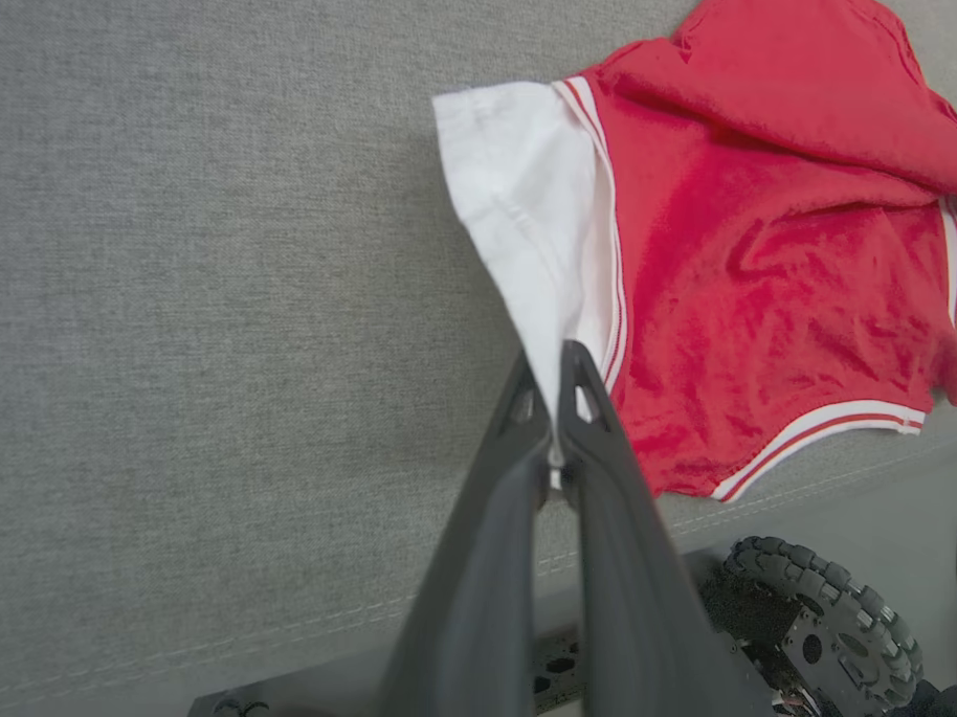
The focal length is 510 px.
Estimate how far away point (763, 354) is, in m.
0.24
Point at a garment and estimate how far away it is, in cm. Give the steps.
Pixel: (789, 258)
Edges: (667, 37), (842, 432)
Size in pixels = √((842 - 667)² + (432 - 37)²) = 432 px
Real size ≈ 21.0 cm
Depth = focal length × real size / size in pixels = 510 × 21.0 / 432 = 24.8 cm
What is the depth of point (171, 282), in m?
0.15
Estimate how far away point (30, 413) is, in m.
0.14
